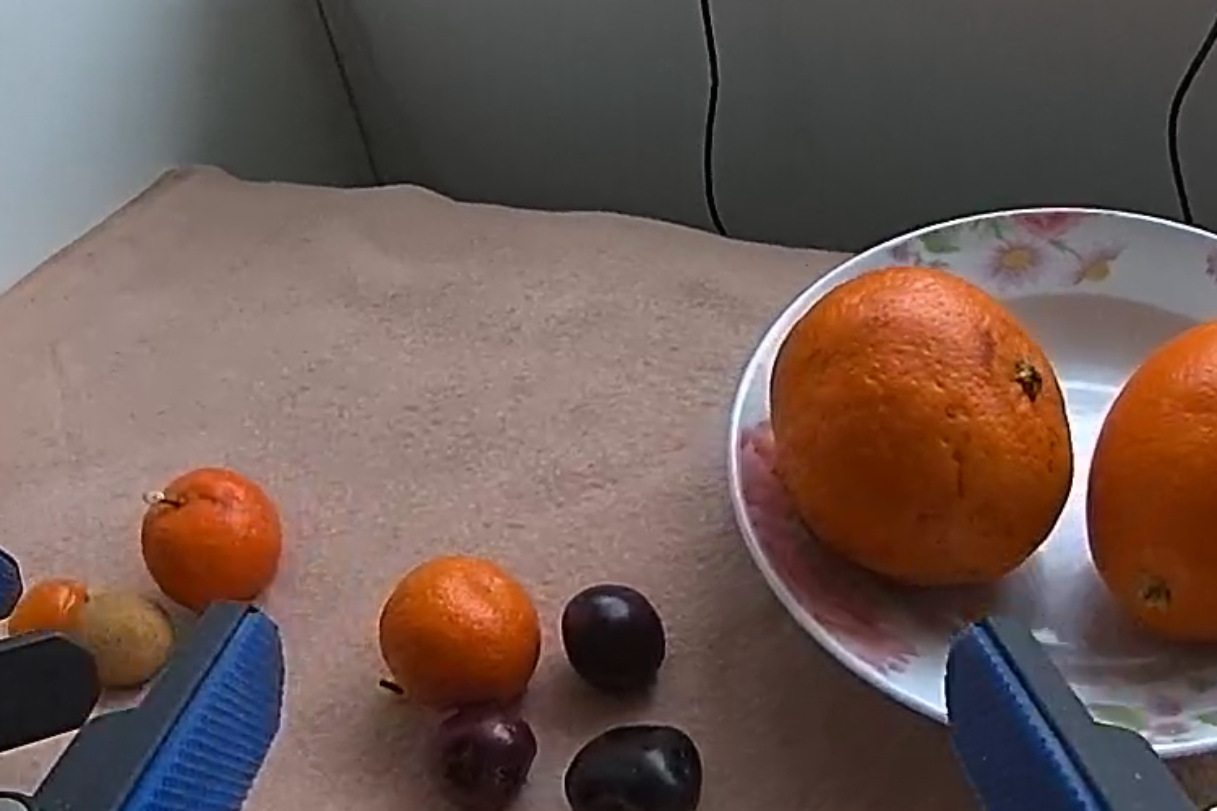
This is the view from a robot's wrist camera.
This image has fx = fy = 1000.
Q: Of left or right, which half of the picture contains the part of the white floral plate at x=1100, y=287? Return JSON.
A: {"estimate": "right"}
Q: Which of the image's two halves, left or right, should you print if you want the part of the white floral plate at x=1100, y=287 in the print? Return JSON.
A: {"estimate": "right"}
